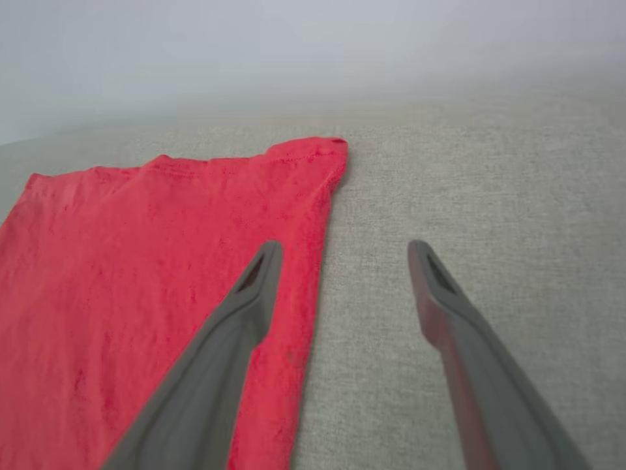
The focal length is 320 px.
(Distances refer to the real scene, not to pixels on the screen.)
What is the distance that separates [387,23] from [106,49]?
372mm

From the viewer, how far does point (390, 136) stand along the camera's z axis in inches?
9.72

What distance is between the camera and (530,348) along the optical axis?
0.478ft

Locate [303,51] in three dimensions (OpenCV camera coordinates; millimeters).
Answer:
(-11, -223, 382)

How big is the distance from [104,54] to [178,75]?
0.327 ft

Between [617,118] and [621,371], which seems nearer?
[621,371]

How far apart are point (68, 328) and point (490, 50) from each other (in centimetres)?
46.9

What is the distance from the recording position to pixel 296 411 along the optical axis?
16.3 cm

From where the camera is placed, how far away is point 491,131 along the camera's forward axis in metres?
0.221

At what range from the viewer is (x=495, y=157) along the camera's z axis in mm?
207

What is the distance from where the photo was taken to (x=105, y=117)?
558mm

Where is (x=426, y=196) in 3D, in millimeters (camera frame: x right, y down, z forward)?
(76, -26, 206)

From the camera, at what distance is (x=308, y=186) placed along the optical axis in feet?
0.781

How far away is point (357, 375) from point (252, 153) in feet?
0.659

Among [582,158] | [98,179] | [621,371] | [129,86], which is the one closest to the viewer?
[621,371]

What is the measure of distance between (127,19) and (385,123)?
0.355 m

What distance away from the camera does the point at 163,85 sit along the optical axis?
0.471m

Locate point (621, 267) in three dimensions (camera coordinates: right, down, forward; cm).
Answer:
(16.3, 1.7, 15.0)

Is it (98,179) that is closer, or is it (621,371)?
(621,371)

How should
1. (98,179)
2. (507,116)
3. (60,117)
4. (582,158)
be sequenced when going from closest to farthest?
(582,158) < (507,116) < (98,179) < (60,117)

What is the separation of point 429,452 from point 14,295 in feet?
1.094

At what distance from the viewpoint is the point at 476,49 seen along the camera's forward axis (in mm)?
334

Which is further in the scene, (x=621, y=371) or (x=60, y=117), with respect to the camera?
(x=60, y=117)
